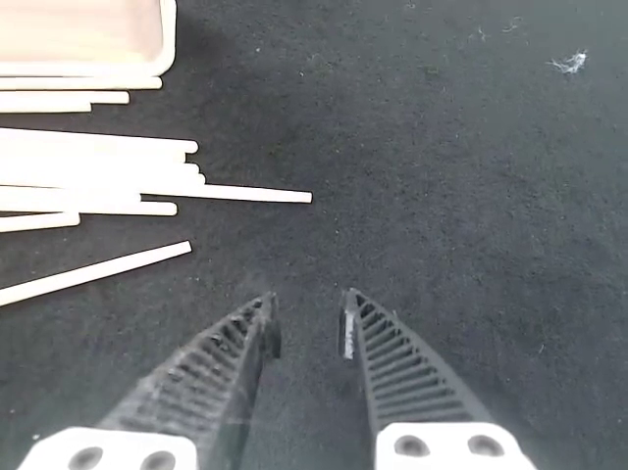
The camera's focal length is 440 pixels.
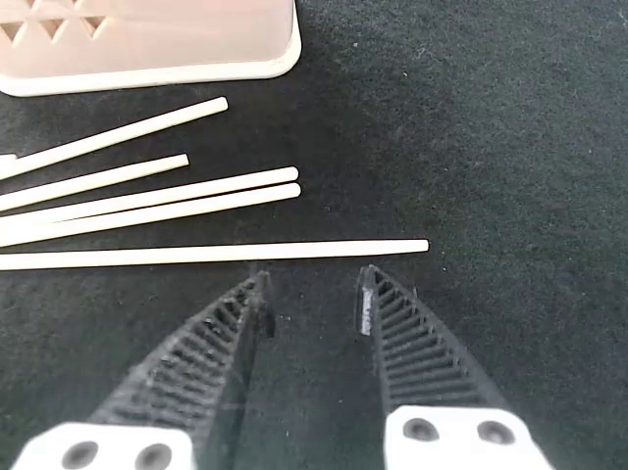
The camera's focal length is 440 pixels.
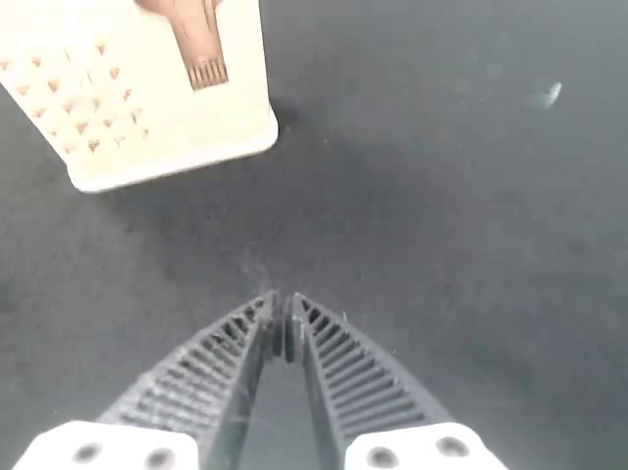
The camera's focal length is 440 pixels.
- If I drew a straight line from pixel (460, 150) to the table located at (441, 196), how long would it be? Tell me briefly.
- Roughly 3.7 cm.
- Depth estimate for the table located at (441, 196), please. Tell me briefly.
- Looks like 26.9 cm.
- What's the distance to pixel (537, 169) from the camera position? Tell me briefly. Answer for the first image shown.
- 26.6 cm.
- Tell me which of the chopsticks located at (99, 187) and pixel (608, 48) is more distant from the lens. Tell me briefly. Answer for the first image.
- Farther: pixel (608, 48)
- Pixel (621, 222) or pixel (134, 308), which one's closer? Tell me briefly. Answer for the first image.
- pixel (134, 308)
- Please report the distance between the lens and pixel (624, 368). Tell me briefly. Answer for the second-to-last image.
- Maybe 17.0 cm.
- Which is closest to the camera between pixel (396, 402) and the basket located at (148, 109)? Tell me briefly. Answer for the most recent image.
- Pixel (396, 402) is closer to the camera.
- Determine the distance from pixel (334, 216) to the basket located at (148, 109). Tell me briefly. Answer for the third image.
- The distance is about 12.7 cm.
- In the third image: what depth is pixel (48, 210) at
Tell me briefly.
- That's 27.5 cm.
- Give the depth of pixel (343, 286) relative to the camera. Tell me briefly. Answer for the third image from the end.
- About 22.2 cm from the camera.
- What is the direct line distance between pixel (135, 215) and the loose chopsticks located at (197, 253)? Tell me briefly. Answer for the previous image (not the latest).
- Just about 3.1 cm.
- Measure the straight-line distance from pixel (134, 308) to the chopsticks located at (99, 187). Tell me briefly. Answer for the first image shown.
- I'd say 6.1 cm.
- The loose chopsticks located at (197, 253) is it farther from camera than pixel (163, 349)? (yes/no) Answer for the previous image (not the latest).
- yes
